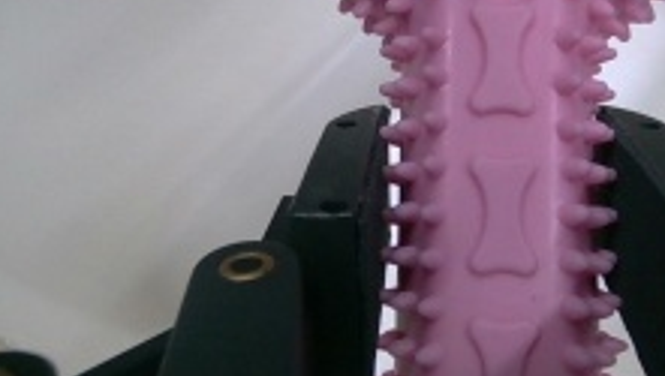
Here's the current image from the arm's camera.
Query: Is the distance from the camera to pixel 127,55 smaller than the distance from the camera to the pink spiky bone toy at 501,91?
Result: Nope.
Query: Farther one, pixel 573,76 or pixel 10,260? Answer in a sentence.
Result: Pixel 10,260 lies farther out.
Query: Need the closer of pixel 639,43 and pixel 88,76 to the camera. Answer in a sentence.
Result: The closer one is pixel 88,76.
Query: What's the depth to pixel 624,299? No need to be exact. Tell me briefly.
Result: Looks like 8 centimeters.
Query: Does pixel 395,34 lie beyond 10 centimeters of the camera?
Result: Nope.
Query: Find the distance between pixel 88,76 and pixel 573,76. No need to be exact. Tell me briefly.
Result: Roughly 16 centimeters in a straight line.
